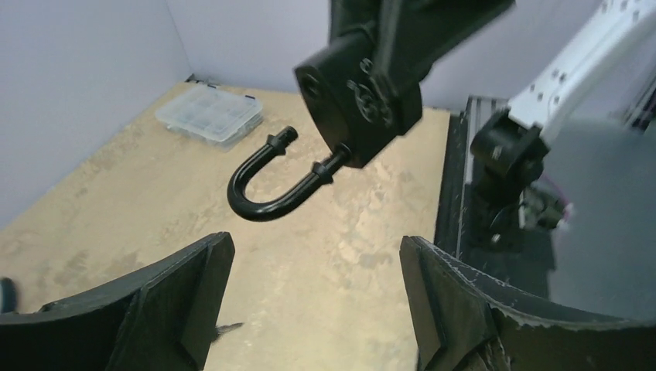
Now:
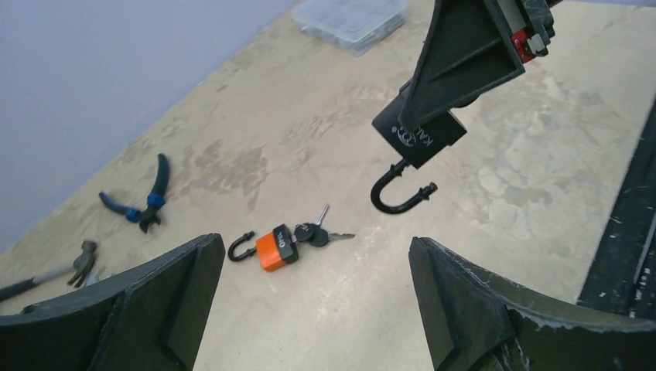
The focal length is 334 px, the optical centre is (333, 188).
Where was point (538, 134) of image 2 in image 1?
[376, 208]
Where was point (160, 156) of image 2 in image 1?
[4, 280]
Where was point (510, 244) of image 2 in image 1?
[370, 302]
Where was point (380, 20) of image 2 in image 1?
[242, 121]
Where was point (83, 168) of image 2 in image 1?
out of view
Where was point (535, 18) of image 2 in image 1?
moved
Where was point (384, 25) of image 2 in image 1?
[245, 125]
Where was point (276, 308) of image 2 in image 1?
out of view
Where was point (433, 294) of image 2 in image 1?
on the gripper
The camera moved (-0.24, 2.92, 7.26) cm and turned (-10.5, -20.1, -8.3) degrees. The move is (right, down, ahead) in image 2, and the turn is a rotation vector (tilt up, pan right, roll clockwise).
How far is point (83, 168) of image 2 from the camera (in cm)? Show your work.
Same point in image 1: out of view, so can't triangulate
Depth by eye ≈ 57.7 cm
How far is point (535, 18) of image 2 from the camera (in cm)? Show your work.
Same point in image 1: it moved, so can't triangulate
Depth by eye ≈ 18.4 cm
